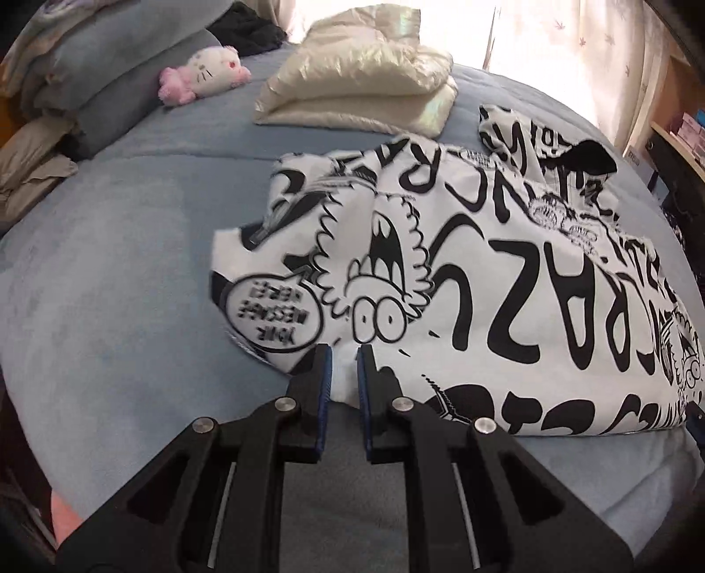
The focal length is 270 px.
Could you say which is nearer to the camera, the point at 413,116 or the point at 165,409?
the point at 165,409

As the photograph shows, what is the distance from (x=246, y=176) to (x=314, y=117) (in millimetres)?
166

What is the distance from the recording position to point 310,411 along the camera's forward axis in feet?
0.252

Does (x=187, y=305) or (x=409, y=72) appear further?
(x=409, y=72)

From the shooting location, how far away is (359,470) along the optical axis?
124 mm

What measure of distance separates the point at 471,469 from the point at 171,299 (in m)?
0.240

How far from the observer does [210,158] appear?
0.351 metres

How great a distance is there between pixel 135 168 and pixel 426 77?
1.702 feet

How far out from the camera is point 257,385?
165 mm

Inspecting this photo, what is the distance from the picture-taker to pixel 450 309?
168 mm

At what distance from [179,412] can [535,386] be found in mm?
238

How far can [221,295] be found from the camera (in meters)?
0.153

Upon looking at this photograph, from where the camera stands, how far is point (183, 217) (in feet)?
0.879

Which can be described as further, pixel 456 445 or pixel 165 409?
pixel 165 409

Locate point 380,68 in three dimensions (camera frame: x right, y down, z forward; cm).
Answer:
(5.1, -30.7, 30.8)

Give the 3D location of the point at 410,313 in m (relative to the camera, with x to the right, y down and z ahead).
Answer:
(0.042, 0.021, 0.170)

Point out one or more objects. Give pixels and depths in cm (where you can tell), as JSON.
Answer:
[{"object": "cartoon-print garment", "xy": [485, 247]}, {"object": "bed", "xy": [110, 273], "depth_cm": 21.5}]

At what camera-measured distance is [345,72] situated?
1.055ft
